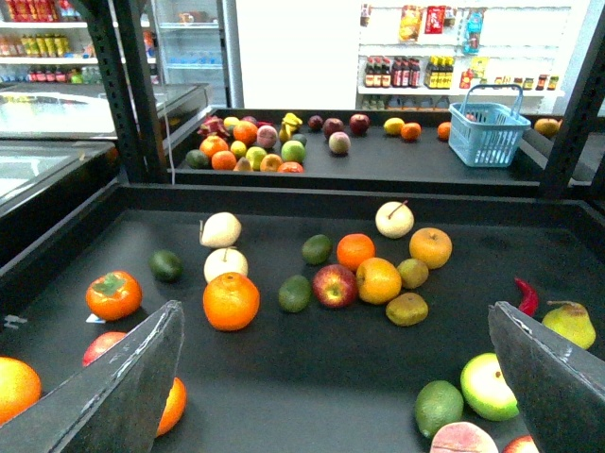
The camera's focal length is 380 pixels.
Operator: Is it wrong to say the red apple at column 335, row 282 isn't to the right of the red chilli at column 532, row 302?
[1] no
[2] yes
Robot: 1
Operator: Which side of the red chilli would you tap to send it away from the middle of the picture, left or right?
[1] left
[2] right
Robot: 1
Operator: Suppose you list the objects from nearest to farthest relative to the camera. Is the lemon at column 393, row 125 listed later than the red apple?
[1] yes
[2] no
Robot: 1
Operator: Under the rule 'ignore the red chilli unless it is the farther of it and the lemon from the lens', is the red chilli ignored?
[1] yes
[2] no
Robot: 1
